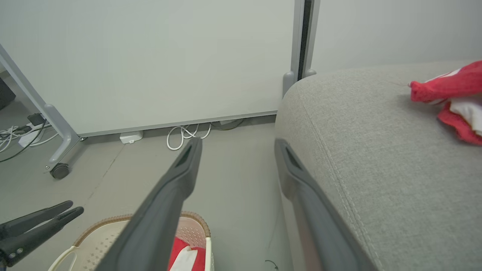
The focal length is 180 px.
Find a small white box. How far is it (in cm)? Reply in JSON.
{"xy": [131, 136], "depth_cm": 83.2}
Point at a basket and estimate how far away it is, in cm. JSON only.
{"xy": [94, 242], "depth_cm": 38.0}
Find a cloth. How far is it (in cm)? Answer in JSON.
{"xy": [188, 257], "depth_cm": 34.8}
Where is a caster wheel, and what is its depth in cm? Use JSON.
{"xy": [59, 171], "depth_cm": 69.6}
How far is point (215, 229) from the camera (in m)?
0.504
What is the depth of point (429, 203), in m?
0.153
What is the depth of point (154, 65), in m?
0.625
